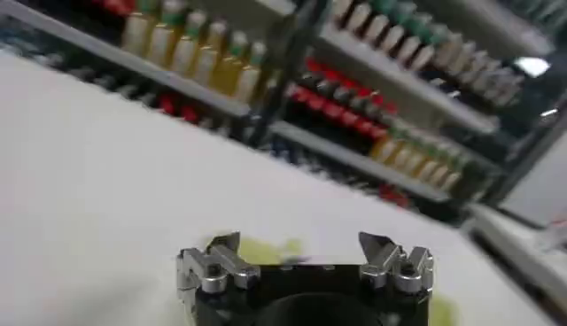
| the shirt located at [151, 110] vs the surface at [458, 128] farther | shirt not visible |
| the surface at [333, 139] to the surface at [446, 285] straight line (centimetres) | 74.6 |
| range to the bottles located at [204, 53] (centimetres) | 92.3 |
